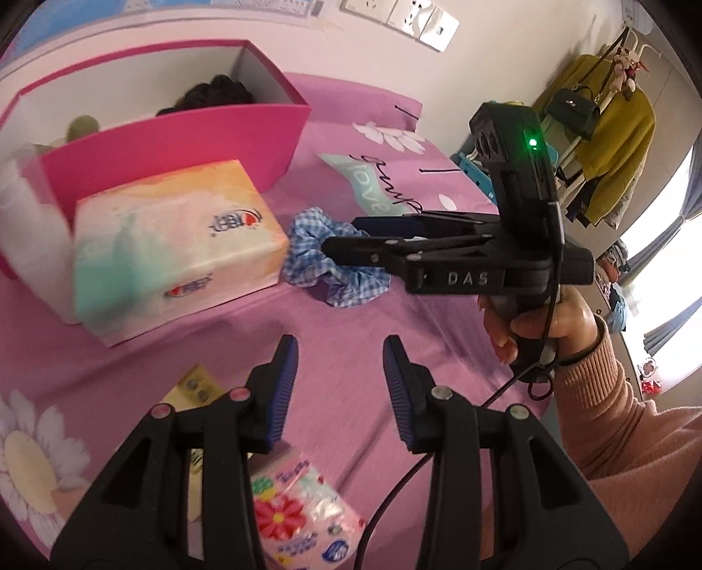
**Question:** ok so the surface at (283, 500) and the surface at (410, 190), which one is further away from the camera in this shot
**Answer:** the surface at (410, 190)

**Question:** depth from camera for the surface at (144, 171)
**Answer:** about 129 mm

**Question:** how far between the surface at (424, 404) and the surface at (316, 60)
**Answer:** about 430 mm

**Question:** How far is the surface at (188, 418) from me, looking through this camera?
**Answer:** about 68 mm

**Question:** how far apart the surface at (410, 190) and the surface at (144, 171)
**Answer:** about 285 mm

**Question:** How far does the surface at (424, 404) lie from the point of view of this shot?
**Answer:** about 76 mm

